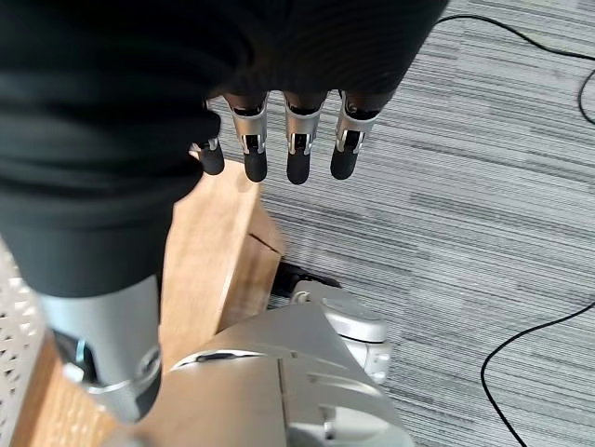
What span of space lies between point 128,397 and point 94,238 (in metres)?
0.04

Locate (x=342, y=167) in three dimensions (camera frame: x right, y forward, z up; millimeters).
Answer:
(34, 167, 40)

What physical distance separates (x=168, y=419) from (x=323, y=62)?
0.12m

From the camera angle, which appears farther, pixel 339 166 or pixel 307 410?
pixel 339 166

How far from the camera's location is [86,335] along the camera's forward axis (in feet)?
0.21

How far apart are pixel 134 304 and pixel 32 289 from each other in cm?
1.9

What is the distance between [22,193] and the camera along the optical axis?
0.162 feet

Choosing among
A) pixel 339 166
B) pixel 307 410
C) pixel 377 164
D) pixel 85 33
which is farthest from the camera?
pixel 377 164

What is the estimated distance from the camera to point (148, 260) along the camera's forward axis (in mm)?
66

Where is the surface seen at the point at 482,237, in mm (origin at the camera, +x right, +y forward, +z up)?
(391, 581, 0)

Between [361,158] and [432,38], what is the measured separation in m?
0.30

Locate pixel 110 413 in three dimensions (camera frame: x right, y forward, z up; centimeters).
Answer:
(-4.5, 7.6, -4.6)

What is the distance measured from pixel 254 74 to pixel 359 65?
2.7 cm

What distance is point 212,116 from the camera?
0.213 feet

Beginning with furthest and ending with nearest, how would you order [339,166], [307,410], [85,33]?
1. [339,166]
2. [307,410]
3. [85,33]

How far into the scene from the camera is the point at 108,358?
68 mm

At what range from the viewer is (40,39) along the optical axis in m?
0.04

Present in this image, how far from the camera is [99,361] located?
0.219 ft

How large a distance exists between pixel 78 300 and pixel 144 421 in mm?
68

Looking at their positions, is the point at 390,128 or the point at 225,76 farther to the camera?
the point at 390,128

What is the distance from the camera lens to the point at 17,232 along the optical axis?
2.09 inches

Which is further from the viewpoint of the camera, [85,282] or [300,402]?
[300,402]

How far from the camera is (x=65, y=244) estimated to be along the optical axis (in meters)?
0.05
